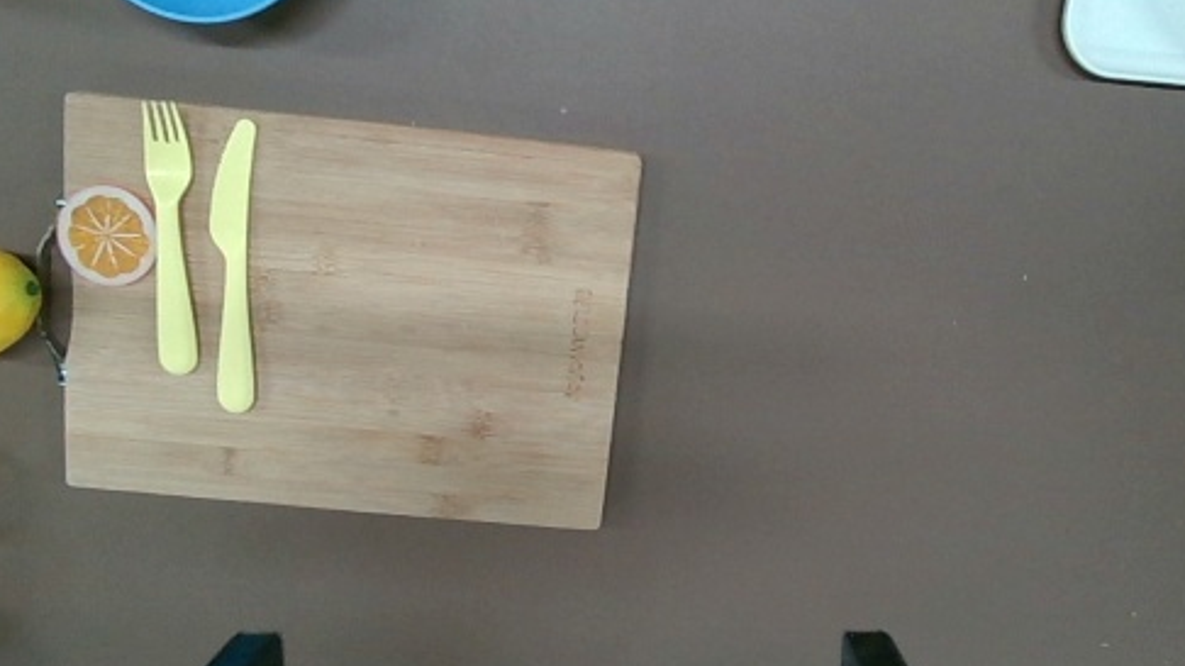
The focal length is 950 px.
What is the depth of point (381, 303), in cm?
56.2
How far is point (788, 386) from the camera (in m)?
0.600
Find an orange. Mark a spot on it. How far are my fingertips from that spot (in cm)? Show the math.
Where the fingertips would meet: pixel (565, 653), depth: about 16.4 cm
Orange: pixel (106, 223), depth: about 54.0 cm
Ahead = object depth - fingertip depth = 54.0 - 16.4 = 37.6 cm
Right of the fingertips: about -28.8 cm
Down from the fingertips: about -10.4 cm
Straight-line distance = sqrt(ahead^2 + right^2 + down^2) = sqrt(37.6^2 + (-28.8)^2 + (-10.4)^2) = 48.5 cm
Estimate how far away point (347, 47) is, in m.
0.544
